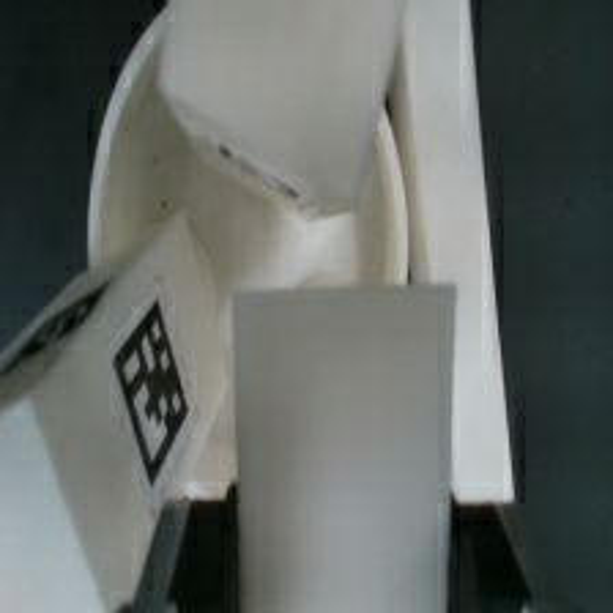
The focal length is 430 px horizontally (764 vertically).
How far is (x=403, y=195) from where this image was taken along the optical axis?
0.466ft

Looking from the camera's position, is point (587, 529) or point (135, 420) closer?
point (135, 420)

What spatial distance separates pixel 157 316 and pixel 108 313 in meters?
0.019

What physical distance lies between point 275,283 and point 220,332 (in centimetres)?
2.3

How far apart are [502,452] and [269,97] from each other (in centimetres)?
11.9

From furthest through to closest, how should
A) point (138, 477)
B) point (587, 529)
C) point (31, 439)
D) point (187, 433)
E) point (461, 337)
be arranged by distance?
point (587, 529) → point (461, 337) → point (187, 433) → point (138, 477) → point (31, 439)

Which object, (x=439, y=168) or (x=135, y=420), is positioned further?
(x=439, y=168)

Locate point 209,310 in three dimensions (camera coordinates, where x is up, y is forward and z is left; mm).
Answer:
(-2, 150, 35)

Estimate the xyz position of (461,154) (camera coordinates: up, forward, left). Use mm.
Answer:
(26, 134, -47)

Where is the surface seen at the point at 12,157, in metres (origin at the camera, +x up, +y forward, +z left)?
(0.029, 0.156, 0.107)

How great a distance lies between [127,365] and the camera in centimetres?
10.7

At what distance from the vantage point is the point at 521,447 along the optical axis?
7.52 inches

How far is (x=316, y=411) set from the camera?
0.254ft

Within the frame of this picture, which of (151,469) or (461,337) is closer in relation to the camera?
(151,469)

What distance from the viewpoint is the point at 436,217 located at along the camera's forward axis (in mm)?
138

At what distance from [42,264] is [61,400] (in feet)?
0.307

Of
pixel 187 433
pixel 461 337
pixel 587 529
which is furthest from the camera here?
pixel 587 529

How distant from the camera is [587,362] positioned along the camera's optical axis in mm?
186

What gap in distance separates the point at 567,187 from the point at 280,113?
139 mm

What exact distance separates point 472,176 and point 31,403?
0.397ft

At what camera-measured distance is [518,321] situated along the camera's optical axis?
0.180 m

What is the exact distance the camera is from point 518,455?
0.629ft

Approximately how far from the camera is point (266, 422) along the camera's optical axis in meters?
0.078
